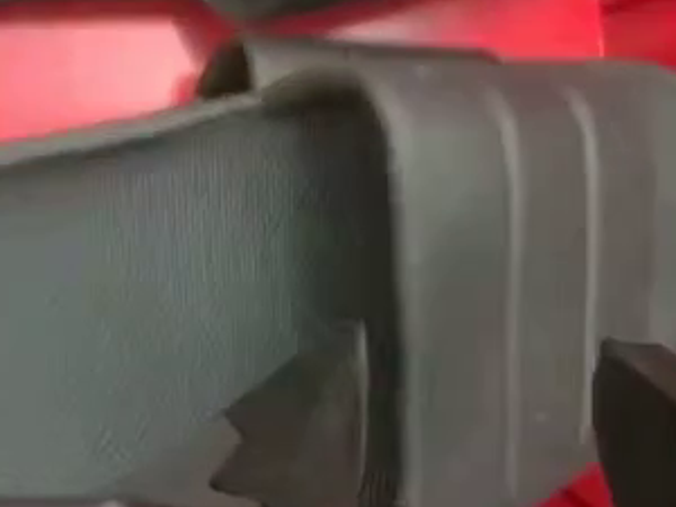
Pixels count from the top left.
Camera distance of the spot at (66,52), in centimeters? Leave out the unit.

20.1

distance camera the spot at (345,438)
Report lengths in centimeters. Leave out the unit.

8.8

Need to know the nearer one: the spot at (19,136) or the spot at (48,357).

spot at (48,357)

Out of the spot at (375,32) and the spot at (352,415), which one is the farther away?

spot at (375,32)

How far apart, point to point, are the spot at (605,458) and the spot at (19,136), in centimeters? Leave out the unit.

17.0

